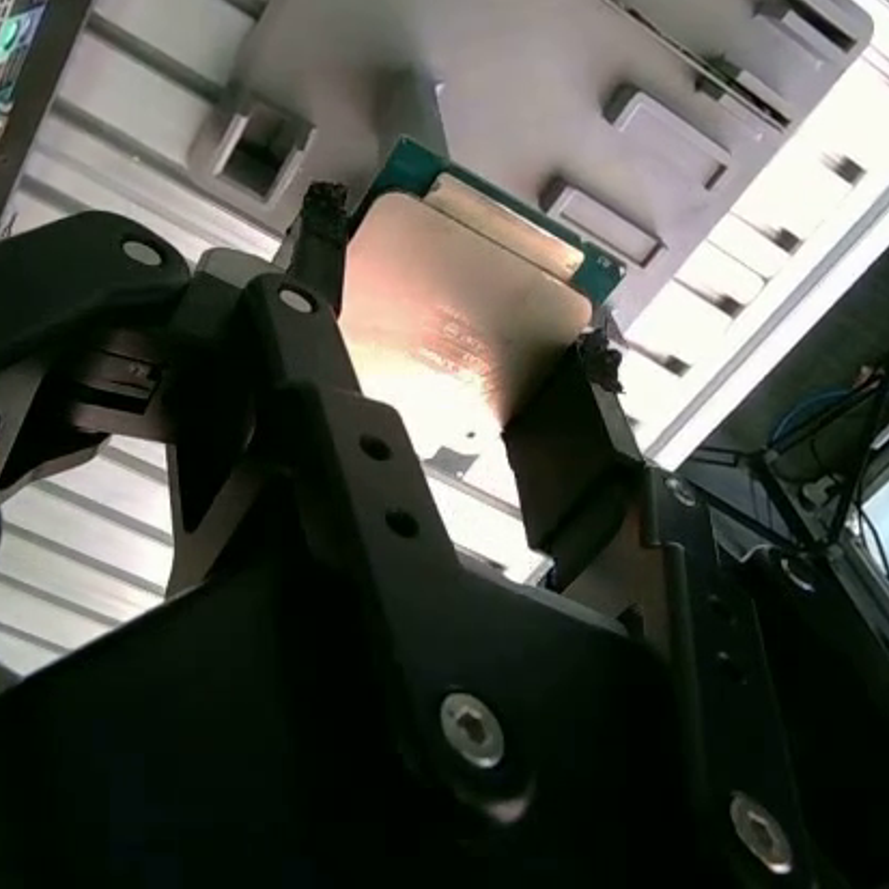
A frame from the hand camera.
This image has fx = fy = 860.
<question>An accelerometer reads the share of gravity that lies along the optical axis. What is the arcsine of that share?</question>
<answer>53°</answer>
